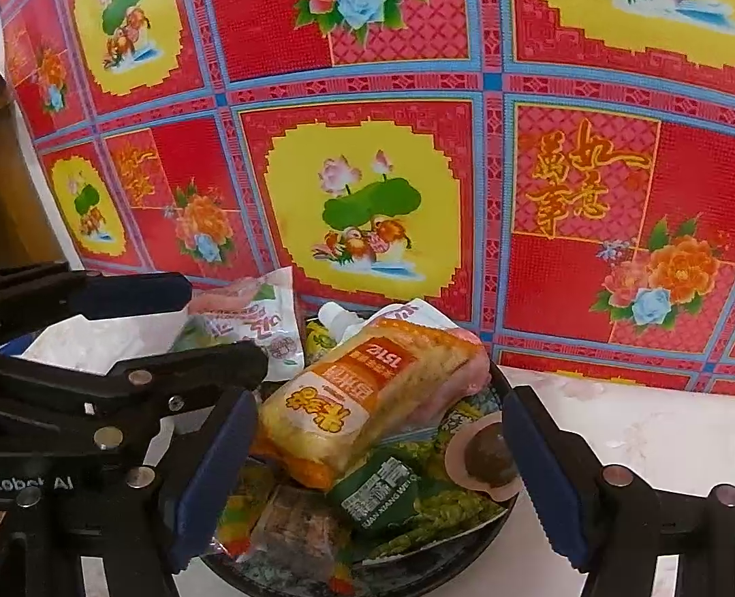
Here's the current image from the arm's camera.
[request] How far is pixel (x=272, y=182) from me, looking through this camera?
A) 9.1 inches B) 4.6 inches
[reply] A) 9.1 inches
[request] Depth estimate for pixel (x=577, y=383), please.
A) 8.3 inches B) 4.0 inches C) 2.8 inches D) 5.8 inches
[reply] A) 8.3 inches
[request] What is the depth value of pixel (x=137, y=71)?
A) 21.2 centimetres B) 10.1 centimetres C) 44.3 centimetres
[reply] A) 21.2 centimetres
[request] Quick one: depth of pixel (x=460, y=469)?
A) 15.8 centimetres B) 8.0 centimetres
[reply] A) 15.8 centimetres
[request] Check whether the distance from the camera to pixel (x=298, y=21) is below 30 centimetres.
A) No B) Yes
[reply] B) Yes
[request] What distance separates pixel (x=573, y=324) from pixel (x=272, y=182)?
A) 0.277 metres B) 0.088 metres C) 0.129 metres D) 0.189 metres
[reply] D) 0.189 metres
